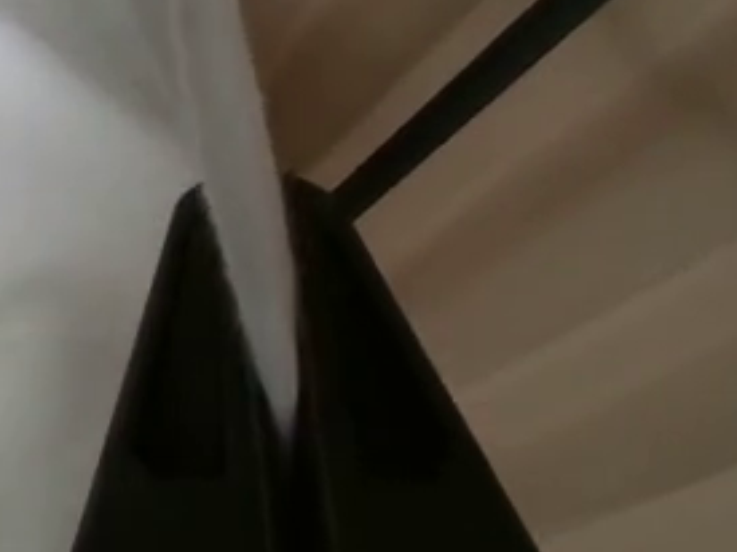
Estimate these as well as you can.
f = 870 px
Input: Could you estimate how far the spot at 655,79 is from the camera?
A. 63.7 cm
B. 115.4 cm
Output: A. 63.7 cm
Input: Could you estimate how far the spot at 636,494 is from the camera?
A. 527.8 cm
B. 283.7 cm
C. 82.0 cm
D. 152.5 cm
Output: C. 82.0 cm
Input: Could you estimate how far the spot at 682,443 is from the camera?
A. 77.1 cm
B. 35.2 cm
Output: A. 77.1 cm
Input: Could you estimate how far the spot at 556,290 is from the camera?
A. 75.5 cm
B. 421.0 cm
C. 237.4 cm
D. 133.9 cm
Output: A. 75.5 cm
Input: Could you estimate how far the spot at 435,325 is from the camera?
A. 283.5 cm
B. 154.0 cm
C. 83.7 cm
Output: C. 83.7 cm
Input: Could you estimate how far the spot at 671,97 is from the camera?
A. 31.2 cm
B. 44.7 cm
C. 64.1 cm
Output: C. 64.1 cm
